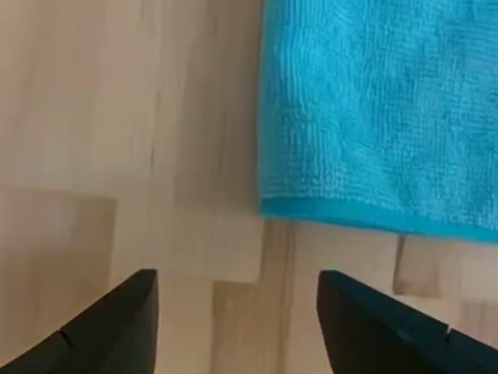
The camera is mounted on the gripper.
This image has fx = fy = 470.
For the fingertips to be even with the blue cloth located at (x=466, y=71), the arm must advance 5.7 cm.
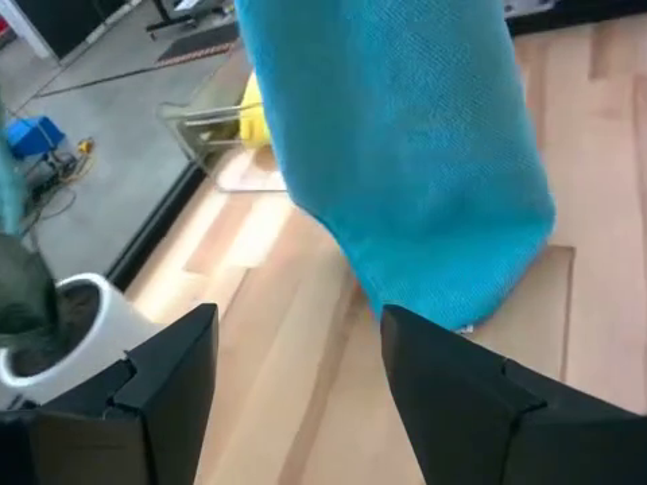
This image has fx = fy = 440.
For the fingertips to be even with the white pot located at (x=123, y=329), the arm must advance 18.3 cm.
